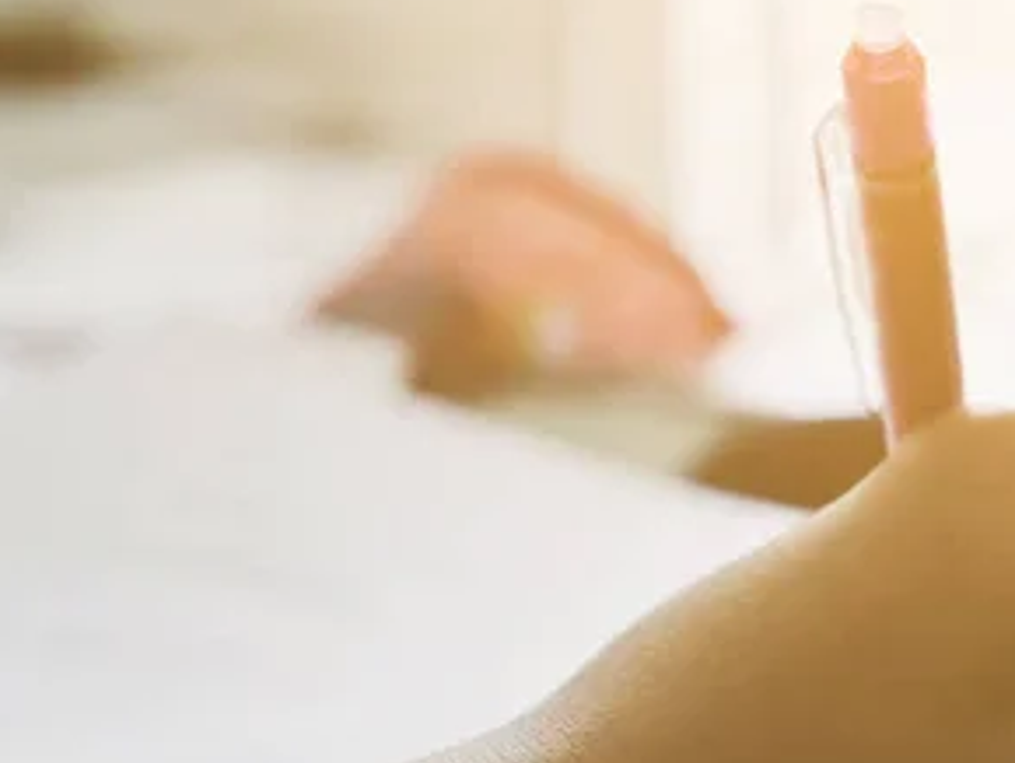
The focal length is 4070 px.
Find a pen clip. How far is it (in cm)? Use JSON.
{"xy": [848, 250], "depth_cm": 55.2}
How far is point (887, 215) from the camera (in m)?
0.515
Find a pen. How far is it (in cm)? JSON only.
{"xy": [901, 222], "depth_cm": 51.5}
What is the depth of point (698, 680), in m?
0.506
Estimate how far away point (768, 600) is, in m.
0.510
